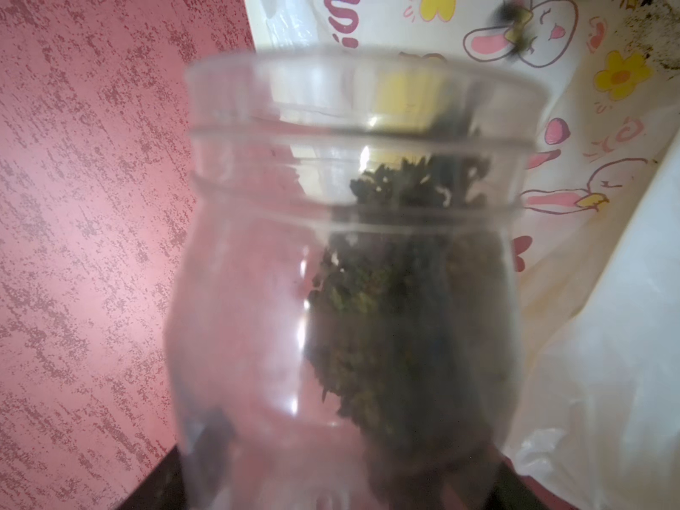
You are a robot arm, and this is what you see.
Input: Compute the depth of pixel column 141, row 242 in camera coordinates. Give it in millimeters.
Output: It's 370mm away.
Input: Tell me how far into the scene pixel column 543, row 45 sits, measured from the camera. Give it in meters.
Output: Roughly 0.198m from the viewpoint.
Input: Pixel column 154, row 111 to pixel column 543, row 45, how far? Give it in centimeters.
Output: Roughly 40.8cm.
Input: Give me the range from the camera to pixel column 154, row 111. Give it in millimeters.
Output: It's about 355mm away.
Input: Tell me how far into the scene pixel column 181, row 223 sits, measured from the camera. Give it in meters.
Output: Looks like 0.386m.
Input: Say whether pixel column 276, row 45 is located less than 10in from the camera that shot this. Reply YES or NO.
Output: YES
